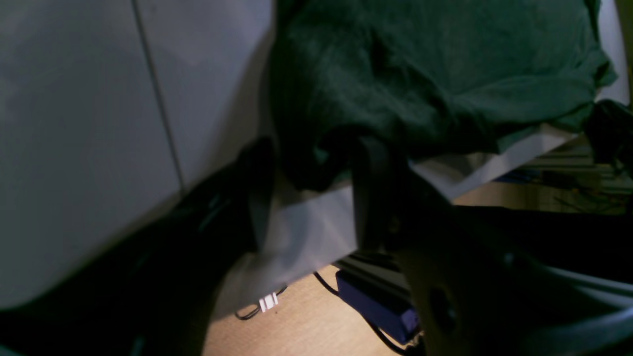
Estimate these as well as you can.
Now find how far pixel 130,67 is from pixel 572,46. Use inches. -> Estimated: 18.0 in.
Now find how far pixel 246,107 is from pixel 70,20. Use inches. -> Estimated: 2.3 in.
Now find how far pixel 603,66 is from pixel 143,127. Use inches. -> Estimated: 22.7 in.
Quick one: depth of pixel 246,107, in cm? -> I'd estimate 11.4 cm.
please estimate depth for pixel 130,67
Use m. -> 0.091 m or so.
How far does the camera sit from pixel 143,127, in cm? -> I'd say 9.4 cm.
